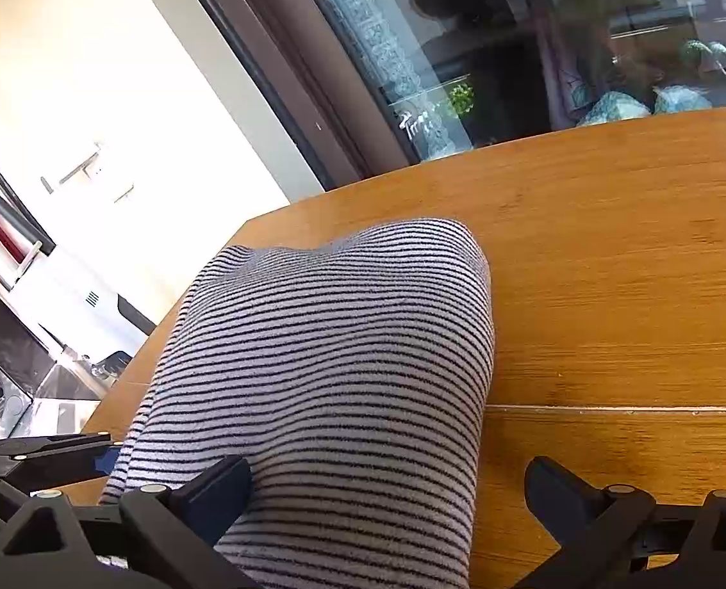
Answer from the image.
more distant of the spot at <101, 360> / the spot at <286, 139> = the spot at <101, 360>
the spot at <676, 204> → the spot at <286, 139> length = 58.5 cm
camera range to the spot at <675, 202> = 22.1 cm
